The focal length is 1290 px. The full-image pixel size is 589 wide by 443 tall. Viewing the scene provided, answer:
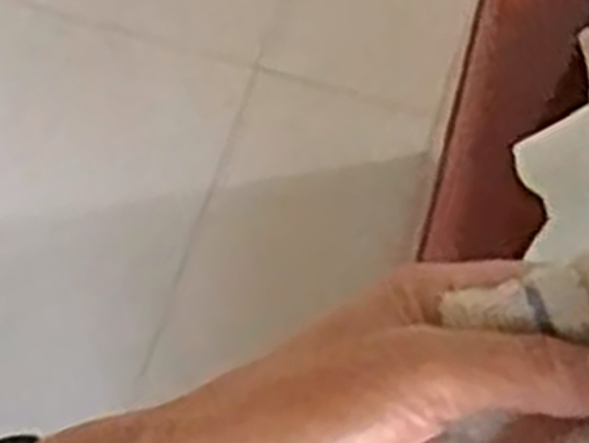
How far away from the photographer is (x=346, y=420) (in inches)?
12.80

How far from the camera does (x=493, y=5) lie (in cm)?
121.0

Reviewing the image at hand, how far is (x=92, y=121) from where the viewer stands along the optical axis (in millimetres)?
1829

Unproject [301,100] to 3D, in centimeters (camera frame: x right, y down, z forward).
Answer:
(0.8, -17.0, 184.1)

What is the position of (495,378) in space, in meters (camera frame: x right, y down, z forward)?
(0.050, 0.040, 0.333)

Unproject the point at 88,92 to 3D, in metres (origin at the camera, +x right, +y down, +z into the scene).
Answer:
(-0.299, -0.188, 1.870)

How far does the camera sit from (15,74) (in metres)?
1.871

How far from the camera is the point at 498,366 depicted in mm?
334

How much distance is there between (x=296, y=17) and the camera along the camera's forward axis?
1.970 m

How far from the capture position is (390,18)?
1.869m

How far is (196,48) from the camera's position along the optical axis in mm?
1955

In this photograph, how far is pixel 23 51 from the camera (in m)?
1.911
